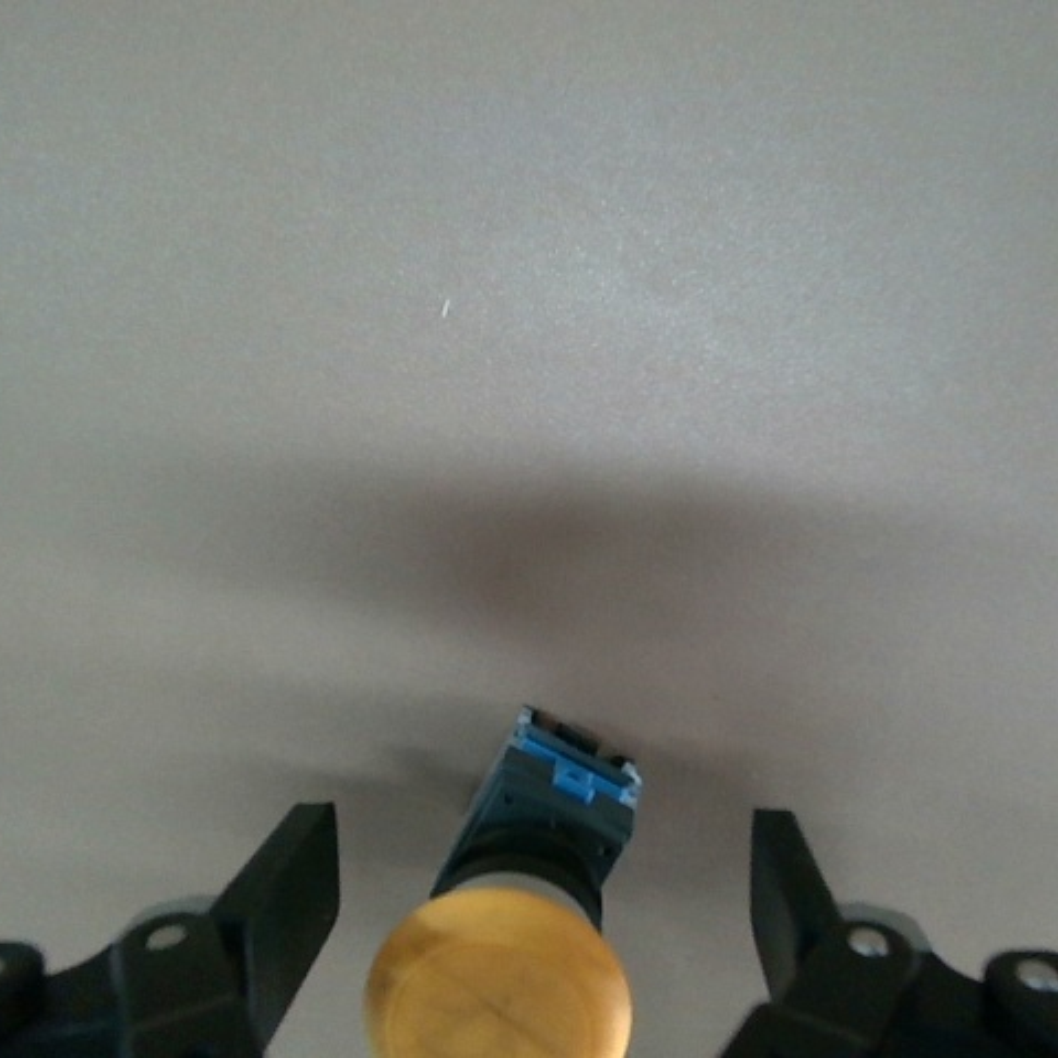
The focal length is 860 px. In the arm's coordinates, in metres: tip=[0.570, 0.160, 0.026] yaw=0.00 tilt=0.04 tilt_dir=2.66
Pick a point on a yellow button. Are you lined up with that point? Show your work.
Yellow button: pixel (503, 970)
Where the gripper would land: (551, 842)
Error right in the picture ≈ -0.002 m
Error up in the picture ≈ 0.007 m (measured parallel to the ground, though from here the point appears below the landing spot)
Picture right, in the arm's axes = (cos(yaw), sin(yaw)) = (cos(0.00), sin(0.00)) = (1.000, 0.000)
Picture up, in the arm's axes = (-sin(yaw), cos(yaw)) = (0.000, 1.000)
Move = error right × picture right + error up × picture up = -0.002 × (1.000, 0.000) + 0.007 × (0.000, 1.000) = (-0.002, 0.007) m
Target = tip + move = (0.570, 0.160) + (-0.002, 0.007) = (0.568, 0.167) m
Distance to move = √((-0.002)² + 0.007²) = 0.007 m
Lined up (within 0.02 m)? 0.007 < 0.02, so yes
